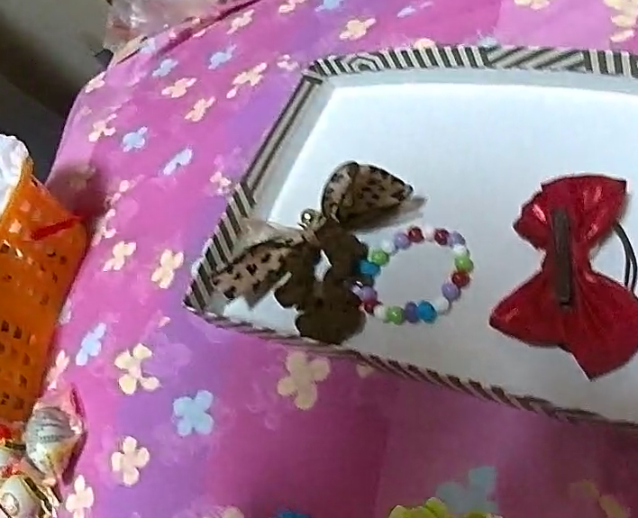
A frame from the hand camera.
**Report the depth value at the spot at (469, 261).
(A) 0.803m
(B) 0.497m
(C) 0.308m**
C

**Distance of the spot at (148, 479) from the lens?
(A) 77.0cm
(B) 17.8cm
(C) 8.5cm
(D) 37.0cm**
D

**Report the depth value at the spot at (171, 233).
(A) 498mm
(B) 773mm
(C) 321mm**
A

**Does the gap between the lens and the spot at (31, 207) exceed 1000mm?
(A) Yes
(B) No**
B

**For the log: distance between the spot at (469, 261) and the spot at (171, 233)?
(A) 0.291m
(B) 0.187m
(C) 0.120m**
A

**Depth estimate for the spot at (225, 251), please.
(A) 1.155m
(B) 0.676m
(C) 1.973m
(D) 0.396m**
D

